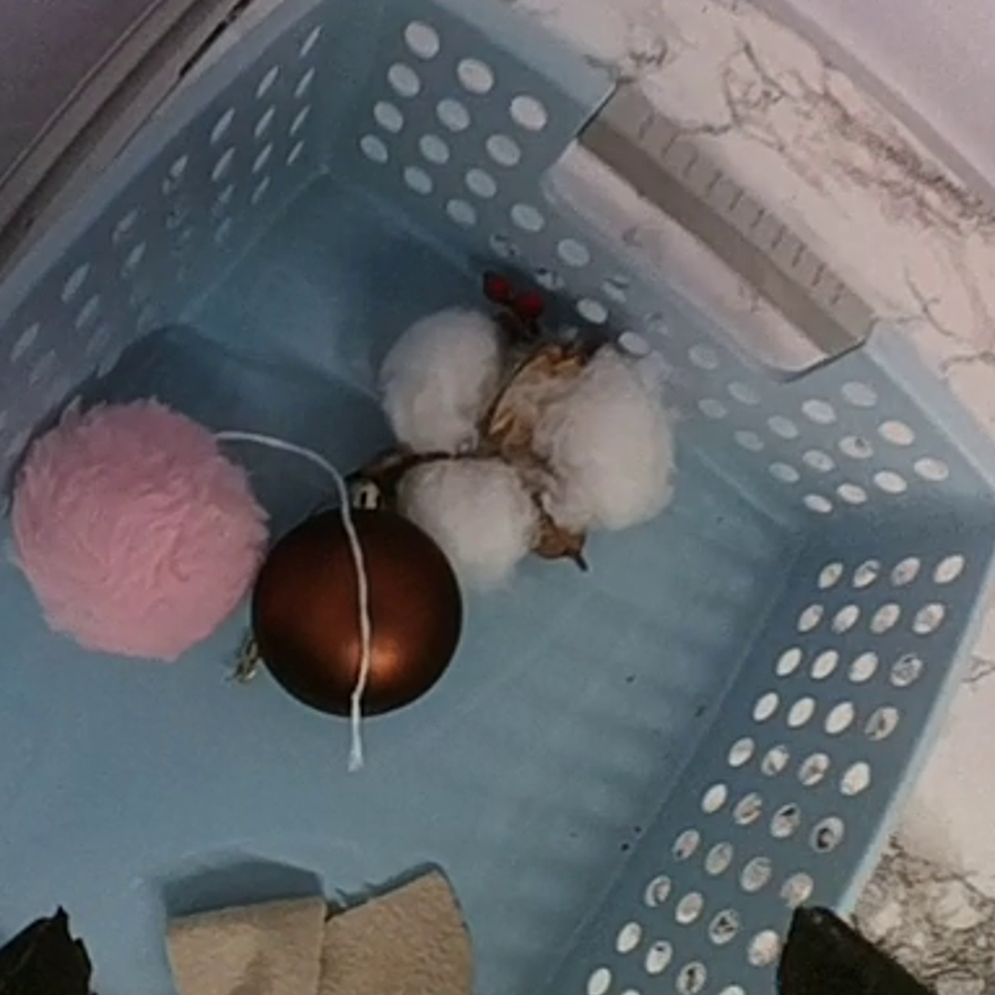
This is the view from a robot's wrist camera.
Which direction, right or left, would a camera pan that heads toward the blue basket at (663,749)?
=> right
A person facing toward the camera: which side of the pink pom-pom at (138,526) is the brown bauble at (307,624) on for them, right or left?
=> left
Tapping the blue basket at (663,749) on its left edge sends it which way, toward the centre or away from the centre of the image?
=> away from the centre
